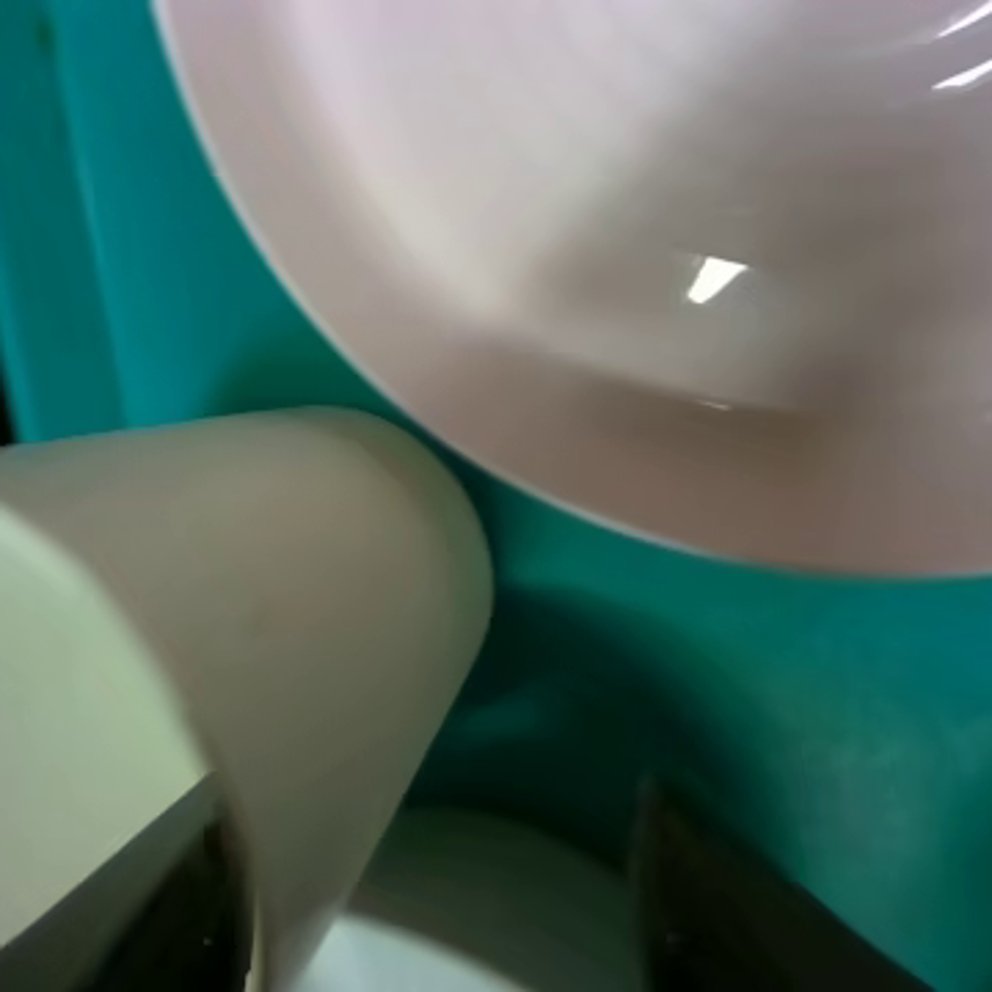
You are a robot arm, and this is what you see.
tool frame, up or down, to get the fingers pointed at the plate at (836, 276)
up

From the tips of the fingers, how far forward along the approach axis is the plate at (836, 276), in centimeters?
4.7 cm

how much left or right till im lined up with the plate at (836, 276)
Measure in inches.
2.1 in right

